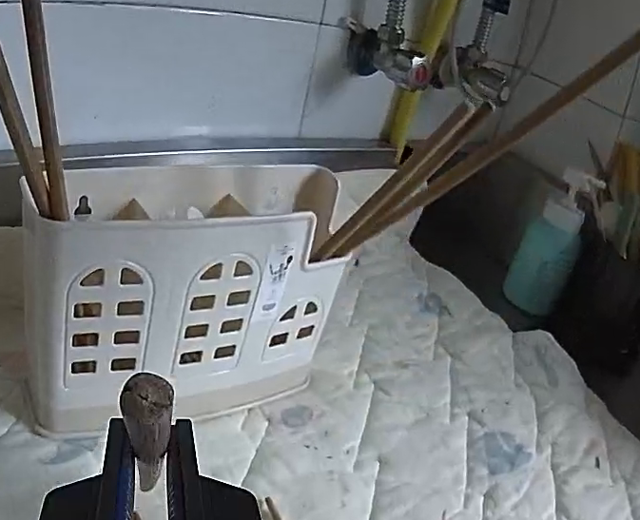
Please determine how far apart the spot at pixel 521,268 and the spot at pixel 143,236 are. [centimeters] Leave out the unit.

47.6

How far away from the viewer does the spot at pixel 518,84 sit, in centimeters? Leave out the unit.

70.2

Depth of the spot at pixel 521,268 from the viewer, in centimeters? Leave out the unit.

62.6

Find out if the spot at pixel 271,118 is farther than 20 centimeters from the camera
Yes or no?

Yes

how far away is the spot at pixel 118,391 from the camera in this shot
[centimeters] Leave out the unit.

30.9

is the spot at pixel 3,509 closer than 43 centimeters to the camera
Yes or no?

Yes

